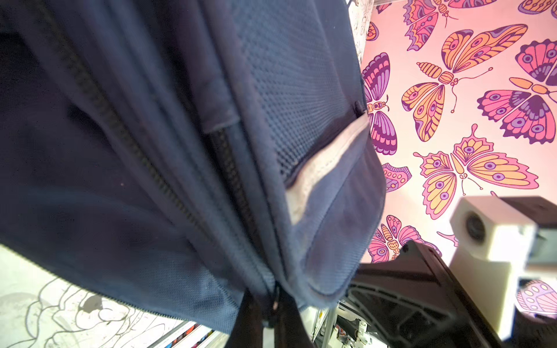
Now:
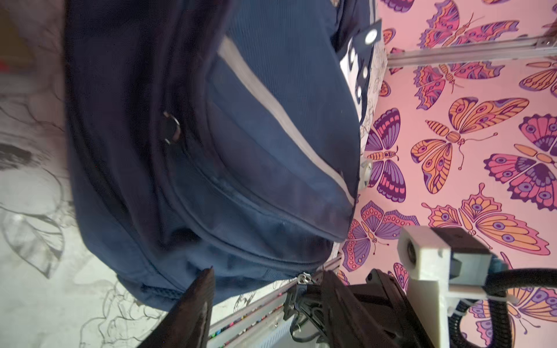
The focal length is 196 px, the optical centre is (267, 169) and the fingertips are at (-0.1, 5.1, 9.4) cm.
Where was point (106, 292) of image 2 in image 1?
[27, 307]
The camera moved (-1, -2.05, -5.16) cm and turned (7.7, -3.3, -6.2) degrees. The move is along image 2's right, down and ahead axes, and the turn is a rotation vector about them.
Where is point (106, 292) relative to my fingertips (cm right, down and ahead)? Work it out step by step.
Match in image 1: (27, 307)
Lens distortion: small
Without the rotation = (27, 307) rotated by (-7.7, 3.3, 6.2) degrees = (17, 310)
Parallax in x = 17 - 106 = -89 px
Pixels from centre = 17 - 267 = -250 px
Depth = (focal length × move right - pixels from centre × move ahead) / parallax = (196 × (-1) - (-250) × (-5.16)) / (-89) = (-196 - 1290) / (-89) = -1486 / (-89) = 16.7 cm
Right of the camera ≈ -13.7 cm
Down from the camera ≈ 9.8 cm
Offset = (right, down, depth) - fingertips = (-13.7, 9.8, 16.7) - (-0.1, 5.1, 9.4) = (-13.6, 4.7, 7.3) cm
Between the fingers? no
